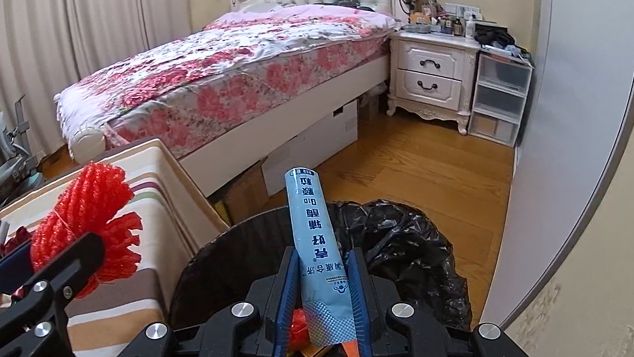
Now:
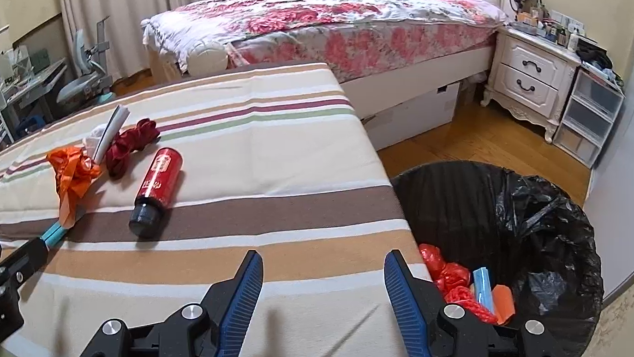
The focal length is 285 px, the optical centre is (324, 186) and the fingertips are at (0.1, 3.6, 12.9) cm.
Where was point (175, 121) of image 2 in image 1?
[41, 225]
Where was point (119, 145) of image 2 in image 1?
[5, 255]
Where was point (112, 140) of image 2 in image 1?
[0, 251]
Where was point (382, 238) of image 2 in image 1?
[132, 317]
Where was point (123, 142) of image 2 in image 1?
[7, 252]
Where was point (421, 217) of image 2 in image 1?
[256, 270]
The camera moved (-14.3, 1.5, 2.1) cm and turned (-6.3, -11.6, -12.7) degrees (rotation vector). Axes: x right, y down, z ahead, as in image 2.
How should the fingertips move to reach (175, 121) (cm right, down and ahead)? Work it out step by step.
Match in image 1: (41, 225)
Lens distortion: too large to triangulate
Estimated depth ≈ 26.9 cm
Right of the camera ≈ -16.0 cm
Down from the camera ≈ -6.9 cm
From the fingertips = (right, down, depth) − fingertips = (-16.0, -6.9, 26.9) − (0.1, 3.6, 12.9) = (-16.1, -10.5, 14.0) cm
Would the fingertips close on that exact spot? no
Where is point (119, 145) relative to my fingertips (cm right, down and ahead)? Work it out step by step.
Match in image 1: (5, 255)
Lens distortion: too large to triangulate
Estimated depth ≈ 19.6 cm
Right of the camera ≈ -17.5 cm
Down from the camera ≈ -3.5 cm
From the fingertips = (right, down, depth) − fingertips = (-17.5, -3.5, 19.6) − (0.1, 3.6, 12.9) = (-17.6, -7.1, 6.7) cm
Would the fingertips close on that exact spot? no
